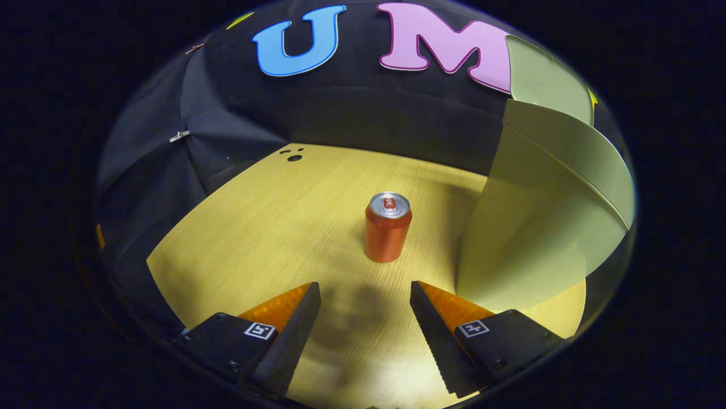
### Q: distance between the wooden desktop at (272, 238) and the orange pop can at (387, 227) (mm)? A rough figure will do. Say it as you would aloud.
two hundred thirty-one millimetres

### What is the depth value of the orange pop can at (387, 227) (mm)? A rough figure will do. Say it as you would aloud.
two hundred twenty-eight millimetres

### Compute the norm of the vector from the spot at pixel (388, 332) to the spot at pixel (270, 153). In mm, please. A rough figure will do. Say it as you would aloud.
seven hundred eighty millimetres

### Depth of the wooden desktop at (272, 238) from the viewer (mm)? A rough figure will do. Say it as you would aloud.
three hundred twenty-two millimetres

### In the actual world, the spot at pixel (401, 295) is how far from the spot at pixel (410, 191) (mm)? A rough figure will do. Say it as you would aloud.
two hundred seventy-nine millimetres

